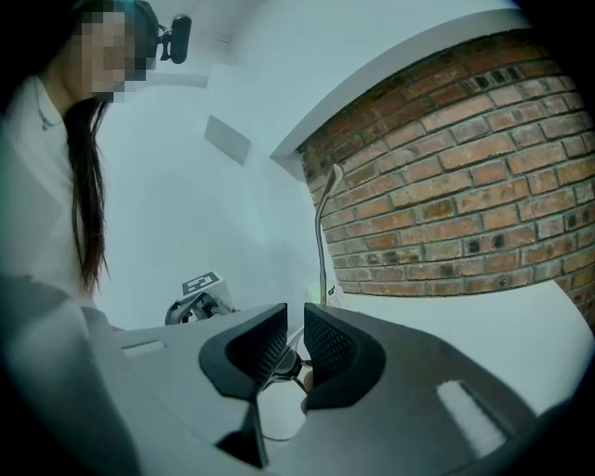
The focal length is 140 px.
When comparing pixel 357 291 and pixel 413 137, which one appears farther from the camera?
pixel 357 291

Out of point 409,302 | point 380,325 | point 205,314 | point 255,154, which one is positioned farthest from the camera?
point 255,154

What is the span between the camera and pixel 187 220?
40.1 centimetres

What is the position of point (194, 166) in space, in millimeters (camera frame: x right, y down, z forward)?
(-397, -267, 437)

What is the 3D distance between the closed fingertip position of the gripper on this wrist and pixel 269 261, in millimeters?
411

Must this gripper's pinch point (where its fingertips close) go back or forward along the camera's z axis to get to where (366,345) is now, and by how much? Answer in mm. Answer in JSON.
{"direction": "back", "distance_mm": 49}

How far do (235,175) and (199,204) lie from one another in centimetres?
18.2

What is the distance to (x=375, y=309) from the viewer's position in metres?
0.406

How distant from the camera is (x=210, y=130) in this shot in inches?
18.17

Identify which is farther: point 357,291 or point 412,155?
point 357,291

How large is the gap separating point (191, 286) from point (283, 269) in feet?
1.246

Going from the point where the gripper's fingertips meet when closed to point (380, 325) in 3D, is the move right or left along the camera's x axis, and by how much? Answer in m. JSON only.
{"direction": "right", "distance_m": 0.058}

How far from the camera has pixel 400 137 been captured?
12.26 inches

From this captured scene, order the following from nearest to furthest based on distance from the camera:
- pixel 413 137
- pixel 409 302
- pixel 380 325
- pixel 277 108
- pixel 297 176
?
pixel 380 325 → pixel 413 137 → pixel 409 302 → pixel 277 108 → pixel 297 176

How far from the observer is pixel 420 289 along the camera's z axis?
1.150ft

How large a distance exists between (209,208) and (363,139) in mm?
585

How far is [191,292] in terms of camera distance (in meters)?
0.140

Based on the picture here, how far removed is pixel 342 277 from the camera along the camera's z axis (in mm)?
588

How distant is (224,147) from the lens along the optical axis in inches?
19.75

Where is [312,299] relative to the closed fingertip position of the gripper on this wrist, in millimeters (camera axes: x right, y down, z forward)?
(67, 198, 414)

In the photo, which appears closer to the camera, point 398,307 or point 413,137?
point 413,137

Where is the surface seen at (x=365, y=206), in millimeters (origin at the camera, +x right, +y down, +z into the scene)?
(235, -101, 450)

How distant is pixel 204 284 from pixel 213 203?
388 millimetres

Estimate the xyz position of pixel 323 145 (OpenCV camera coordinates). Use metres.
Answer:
(0.108, -0.372, 0.511)

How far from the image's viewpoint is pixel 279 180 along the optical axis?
1.841ft

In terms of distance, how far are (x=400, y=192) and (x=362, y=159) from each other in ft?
0.559

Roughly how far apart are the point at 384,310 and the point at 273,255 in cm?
42.8
